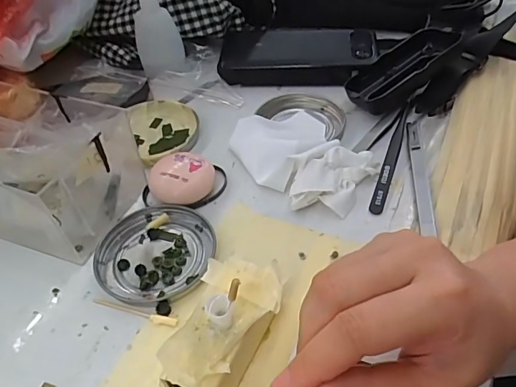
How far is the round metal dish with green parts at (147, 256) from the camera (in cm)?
31.1
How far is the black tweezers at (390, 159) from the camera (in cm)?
36.8
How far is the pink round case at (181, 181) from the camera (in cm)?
34.4
